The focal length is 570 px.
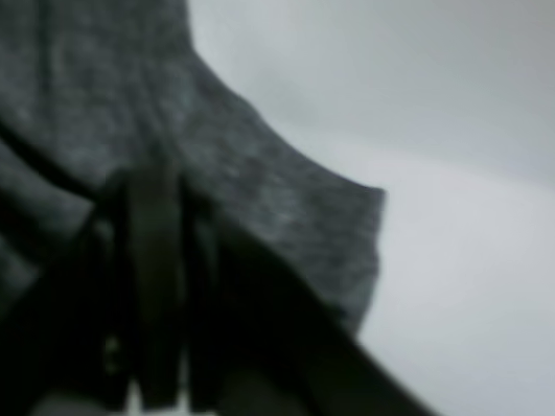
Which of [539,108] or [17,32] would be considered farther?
[539,108]

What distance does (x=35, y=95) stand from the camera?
15.0cm

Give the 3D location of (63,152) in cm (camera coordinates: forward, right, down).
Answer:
(14.7, -5.7, -1.5)

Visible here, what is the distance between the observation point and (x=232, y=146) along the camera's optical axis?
168mm

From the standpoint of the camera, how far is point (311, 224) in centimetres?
17.3

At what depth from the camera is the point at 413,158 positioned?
0.661ft

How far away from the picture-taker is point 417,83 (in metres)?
0.209

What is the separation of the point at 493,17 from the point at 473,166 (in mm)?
58

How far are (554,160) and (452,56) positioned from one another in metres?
0.051

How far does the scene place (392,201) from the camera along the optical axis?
0.195m

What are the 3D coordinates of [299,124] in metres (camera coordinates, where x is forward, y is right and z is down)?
(0.190, 0.006, -0.026)

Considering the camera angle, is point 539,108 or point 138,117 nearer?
point 138,117

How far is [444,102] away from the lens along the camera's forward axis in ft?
0.691

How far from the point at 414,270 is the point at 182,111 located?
0.292 ft

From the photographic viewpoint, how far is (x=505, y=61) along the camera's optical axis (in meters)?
0.223

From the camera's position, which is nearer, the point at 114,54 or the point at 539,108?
the point at 114,54

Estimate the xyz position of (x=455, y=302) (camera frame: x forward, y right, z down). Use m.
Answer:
(0.194, 0.055, 0.031)

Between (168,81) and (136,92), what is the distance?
0.034 feet

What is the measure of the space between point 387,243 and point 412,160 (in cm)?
3.0

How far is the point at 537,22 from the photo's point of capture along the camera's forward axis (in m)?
0.232

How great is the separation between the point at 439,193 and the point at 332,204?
0.141 feet
